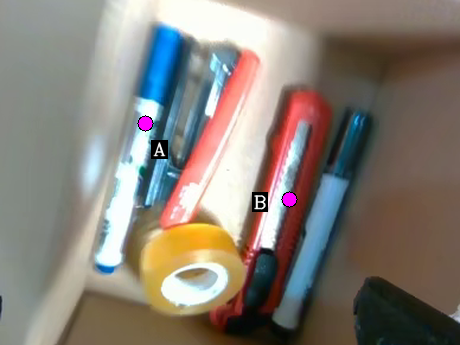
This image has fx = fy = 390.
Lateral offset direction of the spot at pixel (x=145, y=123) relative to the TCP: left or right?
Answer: left
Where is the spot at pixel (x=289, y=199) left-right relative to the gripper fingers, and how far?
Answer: right 65 mm
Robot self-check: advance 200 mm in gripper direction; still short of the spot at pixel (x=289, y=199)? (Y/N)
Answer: N
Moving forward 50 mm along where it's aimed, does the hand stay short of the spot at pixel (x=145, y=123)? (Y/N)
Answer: Y
